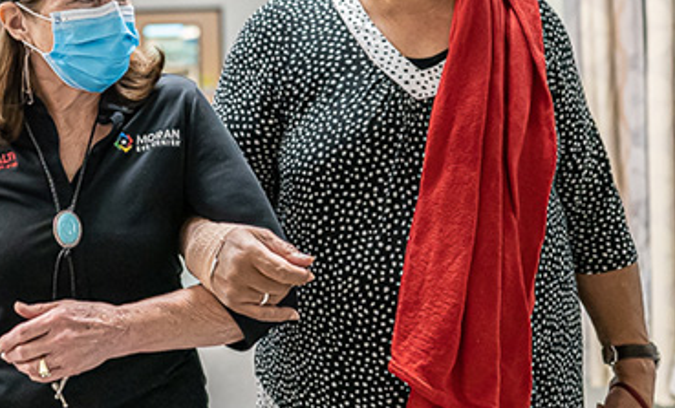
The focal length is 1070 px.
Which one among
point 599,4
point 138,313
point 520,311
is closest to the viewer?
point 138,313

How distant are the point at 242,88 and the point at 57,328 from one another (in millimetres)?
462

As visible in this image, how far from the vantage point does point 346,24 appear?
132cm

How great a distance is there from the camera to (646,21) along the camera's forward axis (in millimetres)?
3549

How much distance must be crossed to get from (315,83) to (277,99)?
0.19 ft

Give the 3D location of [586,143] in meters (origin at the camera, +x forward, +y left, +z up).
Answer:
(1.39, -0.31, 0.08)

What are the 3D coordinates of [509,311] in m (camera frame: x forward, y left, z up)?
(1.26, -0.20, -0.12)

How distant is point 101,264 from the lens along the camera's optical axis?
1144 mm

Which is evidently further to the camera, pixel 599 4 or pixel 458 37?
pixel 599 4

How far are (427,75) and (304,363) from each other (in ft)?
1.27

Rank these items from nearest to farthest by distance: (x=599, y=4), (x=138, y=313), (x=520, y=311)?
(x=138, y=313) < (x=520, y=311) < (x=599, y=4)

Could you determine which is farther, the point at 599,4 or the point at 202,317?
the point at 599,4

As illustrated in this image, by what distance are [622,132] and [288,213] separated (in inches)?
100

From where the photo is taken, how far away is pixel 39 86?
1233mm

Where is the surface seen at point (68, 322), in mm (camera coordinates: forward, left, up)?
(1016, 260, -115)

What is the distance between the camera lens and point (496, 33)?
1291 mm

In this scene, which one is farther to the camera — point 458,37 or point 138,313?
point 458,37

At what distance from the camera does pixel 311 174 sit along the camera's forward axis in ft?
4.23

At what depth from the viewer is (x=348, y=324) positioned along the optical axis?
1300 mm

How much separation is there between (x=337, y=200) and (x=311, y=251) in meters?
0.07

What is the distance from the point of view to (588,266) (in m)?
1.45

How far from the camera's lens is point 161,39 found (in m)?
13.2

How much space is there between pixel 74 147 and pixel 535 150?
1.77ft
